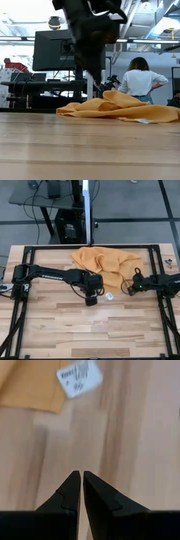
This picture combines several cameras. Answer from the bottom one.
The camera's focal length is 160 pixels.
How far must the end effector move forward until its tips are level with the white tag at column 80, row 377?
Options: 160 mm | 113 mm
113 mm
